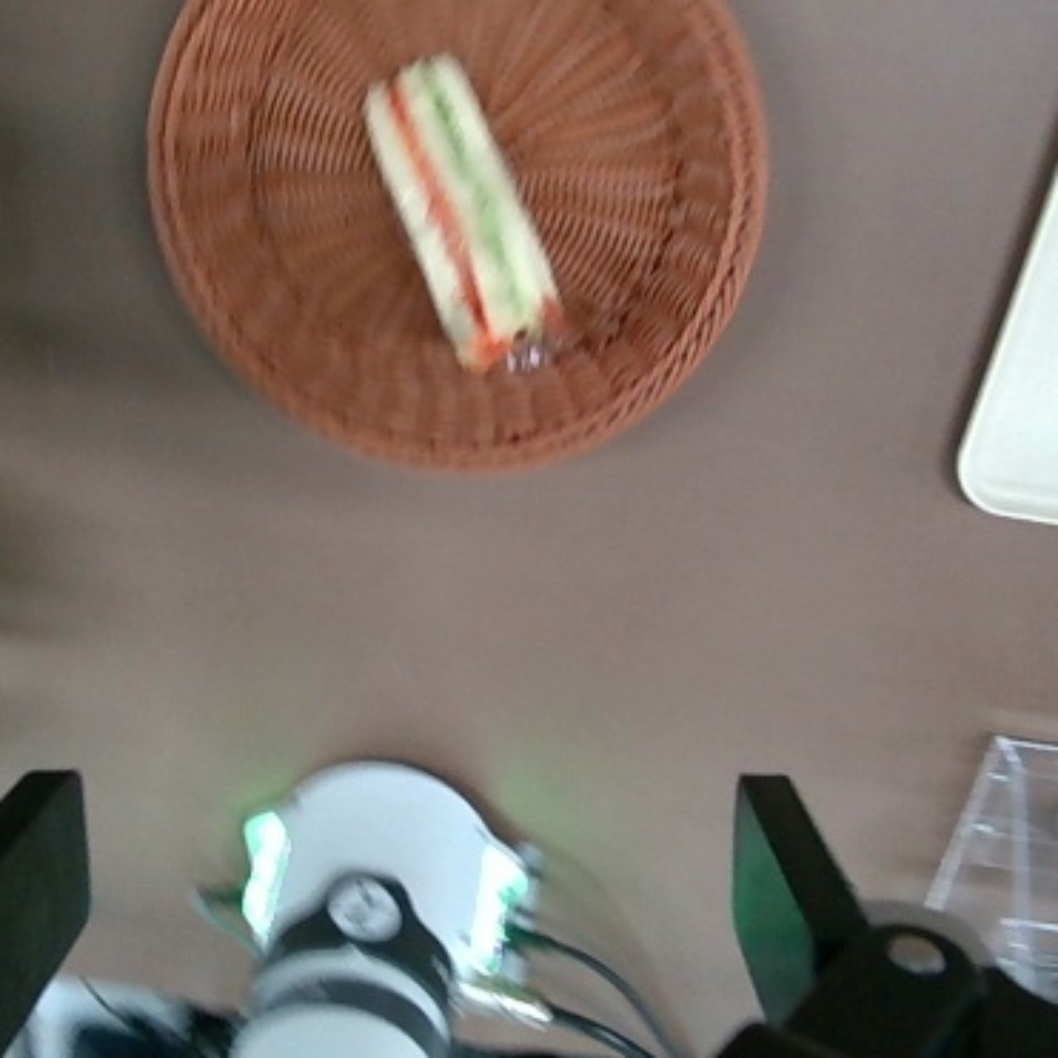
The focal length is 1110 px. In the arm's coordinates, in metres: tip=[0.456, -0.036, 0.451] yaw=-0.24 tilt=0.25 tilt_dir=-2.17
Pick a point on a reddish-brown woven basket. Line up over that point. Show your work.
Reddish-brown woven basket: at (597, 44)
Where the gripper would land: (537, 243)
Offset right in the picture ~ 0.026 m
Offset up in the picture ~ 0.080 m
Picture right, in the arm's axes = (cos(yaw), sin(yaw)) = (cos(-0.24), sin(-0.24)) = (0.971, -0.238)
Picture up, in the arm's axes = (-sin(yaw), cos(yaw)) = (0.238, 0.971)
Move = offset right * picture right + offset up * picture up = 0.026 * (0.971, -0.238) + 0.080 * (0.238, 0.971) = (0.044, 0.071) m
Target = tip + move = (0.456, -0.036) + (0.044, 0.071) = (0.500, 0.035) m
Distance to move = sqrt(0.044**2 + 0.071**2) = 0.084 m
Lined up already (within 0.02 m)? 0.084 >= 0.02, so no
